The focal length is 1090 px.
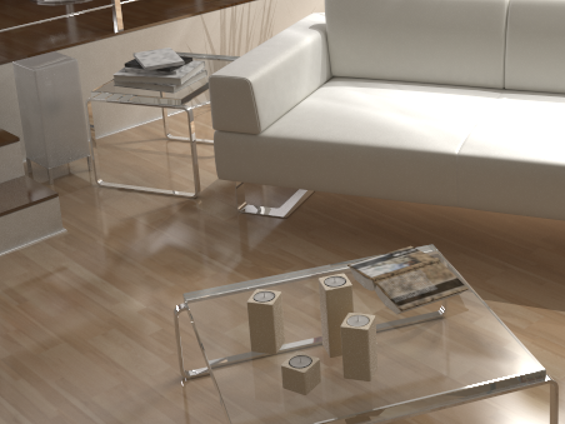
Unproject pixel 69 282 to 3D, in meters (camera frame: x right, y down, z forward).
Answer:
(-0.69, 0.22, 3.70)

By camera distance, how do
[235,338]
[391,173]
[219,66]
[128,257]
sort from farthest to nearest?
[219,66], [128,257], [391,173], [235,338]

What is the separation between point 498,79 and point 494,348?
1.52m

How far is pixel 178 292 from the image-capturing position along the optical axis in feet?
11.7

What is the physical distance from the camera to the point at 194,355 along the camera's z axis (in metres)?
3.23

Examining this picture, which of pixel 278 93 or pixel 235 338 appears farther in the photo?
pixel 278 93

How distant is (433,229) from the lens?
3.84 m

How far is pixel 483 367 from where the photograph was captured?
260cm

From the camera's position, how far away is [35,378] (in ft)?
10.5

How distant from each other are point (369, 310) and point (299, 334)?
203 millimetres

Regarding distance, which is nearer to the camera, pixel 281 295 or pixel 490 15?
pixel 281 295

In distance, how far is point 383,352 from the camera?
8.84 ft

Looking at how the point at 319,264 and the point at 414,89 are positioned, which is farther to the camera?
the point at 414,89

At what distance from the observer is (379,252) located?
3717 millimetres

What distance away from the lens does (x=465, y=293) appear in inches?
115

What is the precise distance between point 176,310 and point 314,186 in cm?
87

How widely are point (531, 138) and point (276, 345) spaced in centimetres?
124

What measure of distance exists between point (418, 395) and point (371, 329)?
18 cm

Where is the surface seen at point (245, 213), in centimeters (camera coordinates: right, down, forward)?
(-13, 0, 408)

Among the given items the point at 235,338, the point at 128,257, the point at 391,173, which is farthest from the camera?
the point at 128,257

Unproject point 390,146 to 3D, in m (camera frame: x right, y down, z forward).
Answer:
(0.35, -0.21, 3.56)

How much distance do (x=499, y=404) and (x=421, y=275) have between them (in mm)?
382

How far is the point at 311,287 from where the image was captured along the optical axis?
9.89 feet
